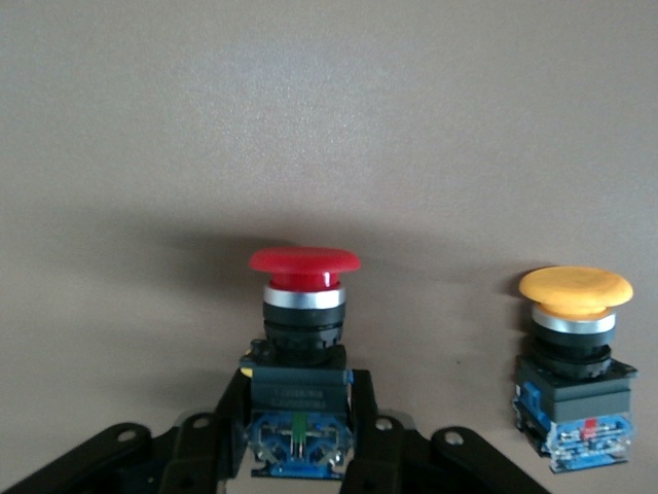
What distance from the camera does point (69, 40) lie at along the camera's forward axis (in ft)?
0.48

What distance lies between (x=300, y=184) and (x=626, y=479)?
8.46 inches

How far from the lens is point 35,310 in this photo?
0.532 ft

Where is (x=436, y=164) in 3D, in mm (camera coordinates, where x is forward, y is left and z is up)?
(165, -44, 35)

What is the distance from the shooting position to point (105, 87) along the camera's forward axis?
0.15m

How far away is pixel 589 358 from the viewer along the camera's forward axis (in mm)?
160

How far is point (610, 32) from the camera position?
16.2 centimetres

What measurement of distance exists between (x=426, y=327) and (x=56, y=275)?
157 millimetres

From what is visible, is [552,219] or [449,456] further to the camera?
[552,219]

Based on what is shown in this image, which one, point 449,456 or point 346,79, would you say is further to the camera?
point 346,79

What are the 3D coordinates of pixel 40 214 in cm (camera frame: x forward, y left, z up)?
(15.6, 11.6, 1.4)

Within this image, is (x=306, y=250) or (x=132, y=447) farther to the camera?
(x=306, y=250)

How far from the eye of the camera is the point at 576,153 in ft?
0.55

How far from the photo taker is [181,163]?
15.7cm

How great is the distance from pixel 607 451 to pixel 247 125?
19.9 cm

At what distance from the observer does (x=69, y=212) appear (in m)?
0.16

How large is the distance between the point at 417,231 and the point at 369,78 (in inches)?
2.55

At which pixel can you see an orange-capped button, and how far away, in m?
[574, 293], 0.155 m
